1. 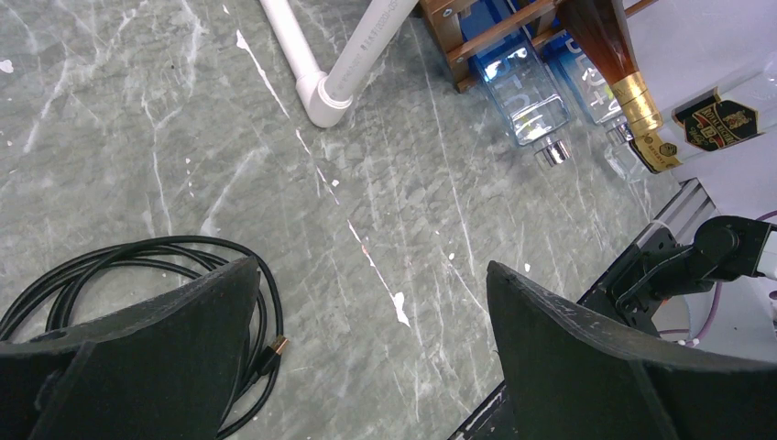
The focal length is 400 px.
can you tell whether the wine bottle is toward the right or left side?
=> right
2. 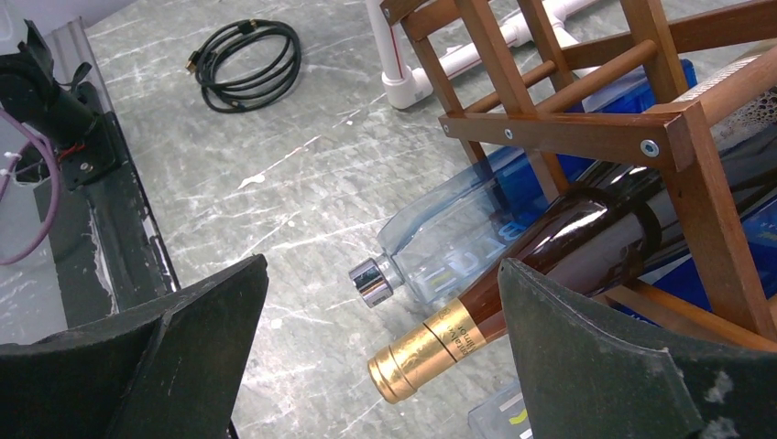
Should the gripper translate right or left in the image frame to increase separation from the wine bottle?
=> left
